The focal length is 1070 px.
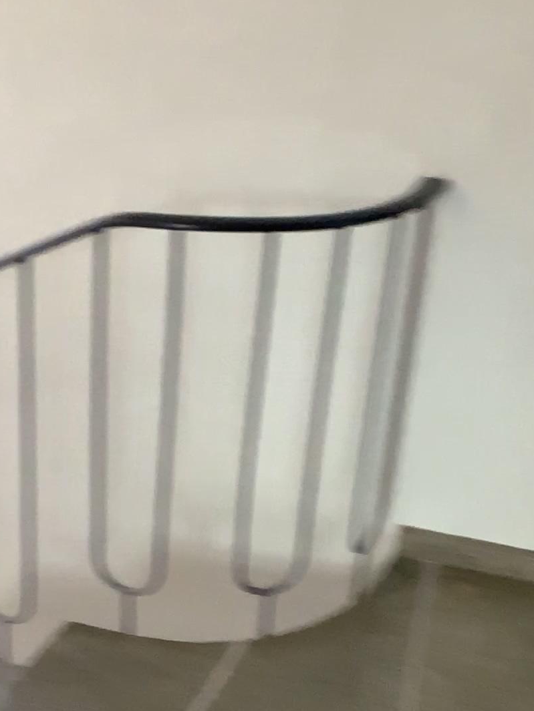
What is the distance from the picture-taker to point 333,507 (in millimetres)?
2567

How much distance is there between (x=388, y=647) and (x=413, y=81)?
3.84ft

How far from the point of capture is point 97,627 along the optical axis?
2444 millimetres

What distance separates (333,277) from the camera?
236 centimetres

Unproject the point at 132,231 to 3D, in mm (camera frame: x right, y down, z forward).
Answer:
(-275, -253, 2217)

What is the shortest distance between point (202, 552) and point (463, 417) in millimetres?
769

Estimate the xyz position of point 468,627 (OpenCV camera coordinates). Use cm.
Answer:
(44, 60, 233)

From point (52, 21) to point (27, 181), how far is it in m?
0.36

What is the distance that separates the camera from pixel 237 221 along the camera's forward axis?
6.53 ft

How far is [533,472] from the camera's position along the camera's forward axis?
2.42m

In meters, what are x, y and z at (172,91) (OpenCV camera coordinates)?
(-0.20, -0.55, 2.27)

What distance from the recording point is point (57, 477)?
2741 mm

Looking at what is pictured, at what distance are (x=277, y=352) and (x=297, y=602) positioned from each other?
0.61 metres

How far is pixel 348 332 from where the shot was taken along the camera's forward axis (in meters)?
2.38

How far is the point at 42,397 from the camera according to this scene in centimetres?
262

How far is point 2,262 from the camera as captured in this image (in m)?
2.08
